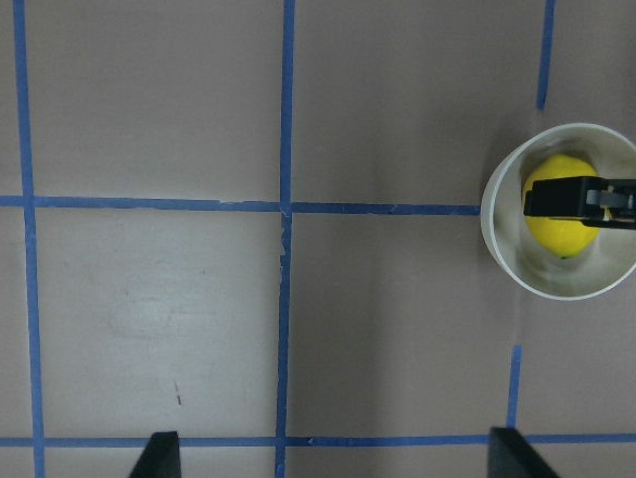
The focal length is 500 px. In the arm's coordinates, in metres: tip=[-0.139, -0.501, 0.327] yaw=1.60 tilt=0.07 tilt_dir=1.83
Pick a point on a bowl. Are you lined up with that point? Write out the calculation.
Bowl: at (559, 282)
Spot straight below the gripper: (285, 285)
Offset right in the image ≈ 0.254 m
Offset up in the image ≈ 0.001 m
Image right, in the arm's axes = (cos(yaw), sin(yaw)) = (cos(1.60), sin(1.60)) = (-0.029, 1.000)
Image up, in the arm's axes = (-sin(yaw), cos(yaw)) = (-1.000, -0.029)
Move = offset right × image right + offset up × image up = 0.254 × (-0.029, 1.000) + 0.001 × (-1.000, -0.029) = (-0.008, 0.254) m
Target = tip + move = (-0.139, -0.501) + (-0.008, 0.254) = (-0.147, -0.247) m
Distance to move = √((-0.008)² + 0.254²) = 0.254 m
Lined up (within 0.02 m)? 0.254 ≥ 0.02, so no
